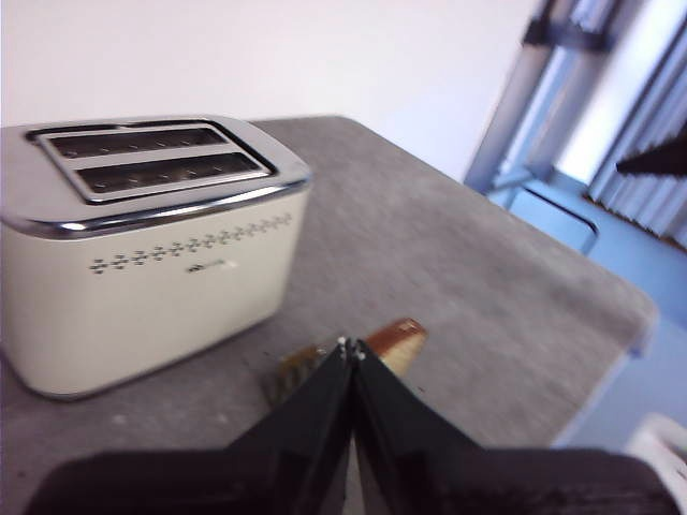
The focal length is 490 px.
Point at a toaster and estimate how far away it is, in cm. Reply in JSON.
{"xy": [150, 259], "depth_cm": 34.3}
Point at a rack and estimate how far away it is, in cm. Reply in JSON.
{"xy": [298, 370], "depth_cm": 45.0}
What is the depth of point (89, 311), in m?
0.337
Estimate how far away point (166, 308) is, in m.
0.383
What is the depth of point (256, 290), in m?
0.454
